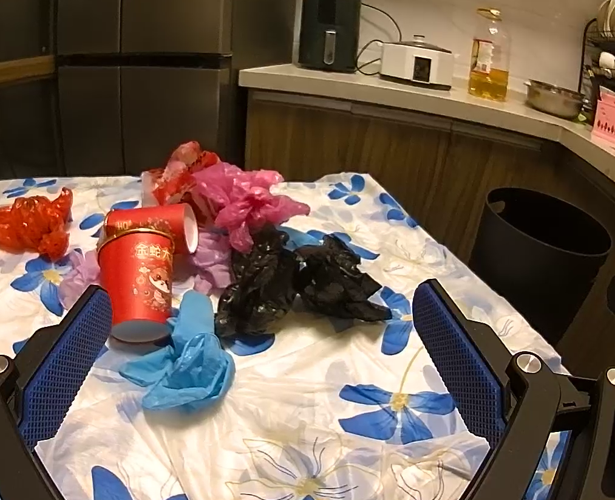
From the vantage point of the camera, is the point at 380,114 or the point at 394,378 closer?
the point at 394,378

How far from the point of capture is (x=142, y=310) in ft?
0.882

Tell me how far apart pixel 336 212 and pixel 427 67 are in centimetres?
79.5

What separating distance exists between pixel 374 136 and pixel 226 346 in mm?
856

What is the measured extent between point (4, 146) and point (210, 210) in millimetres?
1176

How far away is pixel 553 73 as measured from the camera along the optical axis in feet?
3.998

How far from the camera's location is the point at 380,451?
0.258m

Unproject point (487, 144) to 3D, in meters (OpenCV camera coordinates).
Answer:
(0.530, -0.280, 0.951)

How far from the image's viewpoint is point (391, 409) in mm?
292

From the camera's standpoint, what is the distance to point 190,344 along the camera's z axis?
25.0cm

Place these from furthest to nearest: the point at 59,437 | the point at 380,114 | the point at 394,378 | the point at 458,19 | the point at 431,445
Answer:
the point at 458,19 > the point at 380,114 > the point at 394,378 > the point at 431,445 > the point at 59,437

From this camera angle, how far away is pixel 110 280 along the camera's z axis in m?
0.282

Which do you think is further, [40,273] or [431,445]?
[40,273]

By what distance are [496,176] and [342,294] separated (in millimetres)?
881

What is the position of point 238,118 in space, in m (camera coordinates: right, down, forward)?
(-0.209, -0.404, 1.076)

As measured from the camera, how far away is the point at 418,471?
24.4 centimetres

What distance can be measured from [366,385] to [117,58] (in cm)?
114.9

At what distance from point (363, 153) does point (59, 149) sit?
117.6 centimetres

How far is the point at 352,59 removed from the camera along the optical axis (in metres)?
1.243

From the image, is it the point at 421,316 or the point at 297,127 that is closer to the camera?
the point at 421,316

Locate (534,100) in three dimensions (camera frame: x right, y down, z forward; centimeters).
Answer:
(90.5, -52.3, 115.6)

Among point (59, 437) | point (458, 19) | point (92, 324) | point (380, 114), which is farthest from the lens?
point (458, 19)

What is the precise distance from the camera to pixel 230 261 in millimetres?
375
